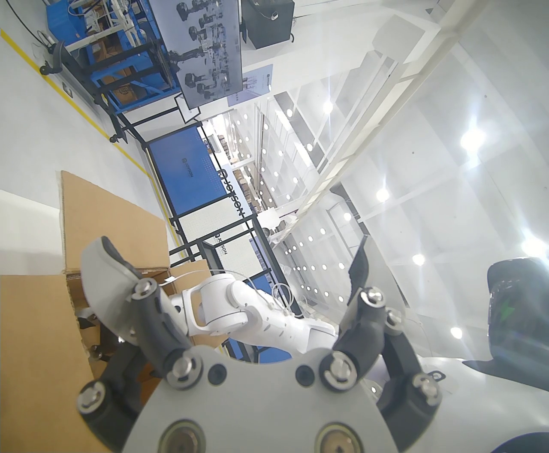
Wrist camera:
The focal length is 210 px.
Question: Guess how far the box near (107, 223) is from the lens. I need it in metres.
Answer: 0.29 meters.

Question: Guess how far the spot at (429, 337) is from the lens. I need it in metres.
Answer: 4.63 meters.

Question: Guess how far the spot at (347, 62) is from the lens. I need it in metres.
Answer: 3.77 meters.

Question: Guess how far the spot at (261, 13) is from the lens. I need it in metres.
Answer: 2.43 meters.

